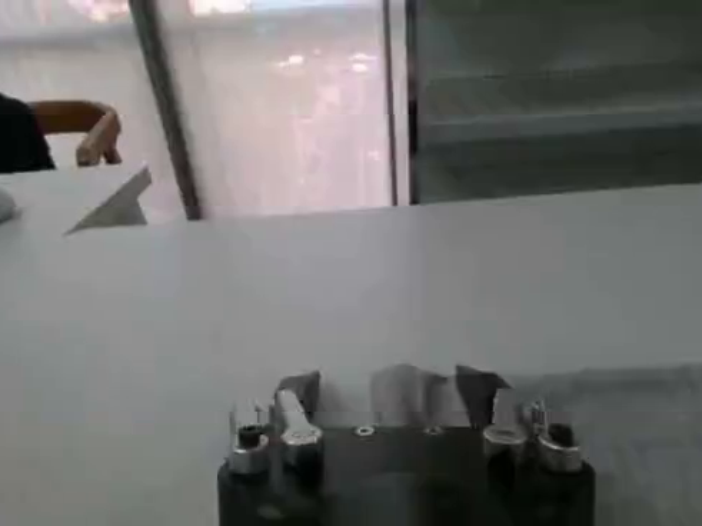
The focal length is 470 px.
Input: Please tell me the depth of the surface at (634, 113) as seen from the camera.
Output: 0.877 m from the camera.
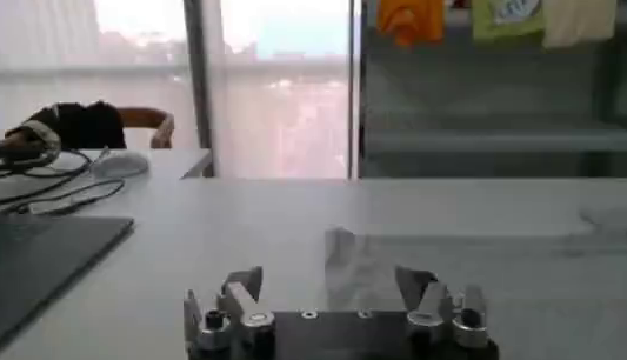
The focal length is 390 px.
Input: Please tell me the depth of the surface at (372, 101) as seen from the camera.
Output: 1.531 m from the camera.
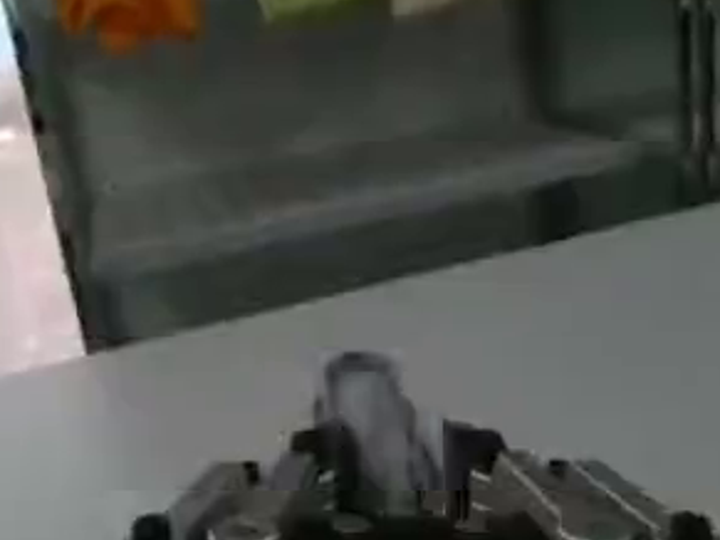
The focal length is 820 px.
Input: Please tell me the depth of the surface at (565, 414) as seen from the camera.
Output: 0.465 m from the camera.
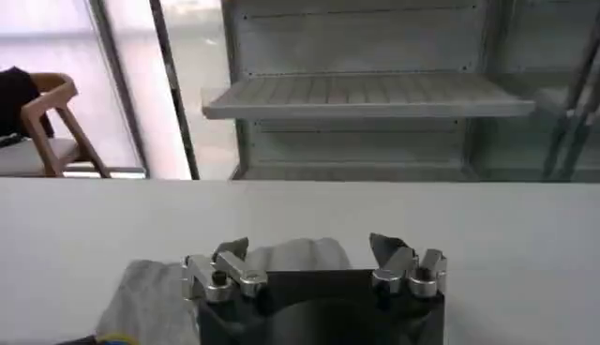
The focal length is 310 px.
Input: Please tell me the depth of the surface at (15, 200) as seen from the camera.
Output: 0.362 m from the camera.
